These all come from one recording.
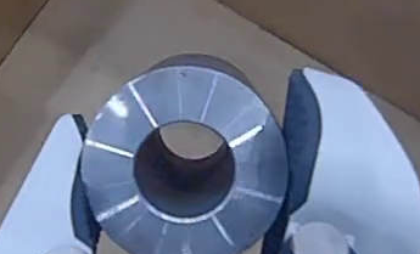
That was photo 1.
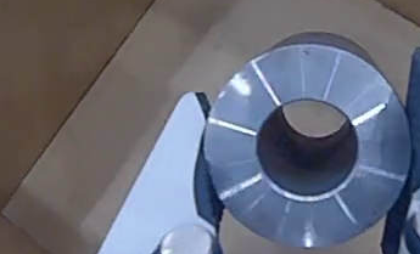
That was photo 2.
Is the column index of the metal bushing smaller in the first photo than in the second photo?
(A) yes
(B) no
(A)
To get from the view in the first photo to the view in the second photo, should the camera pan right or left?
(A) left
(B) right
(A)
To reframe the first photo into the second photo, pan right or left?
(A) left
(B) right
(A)
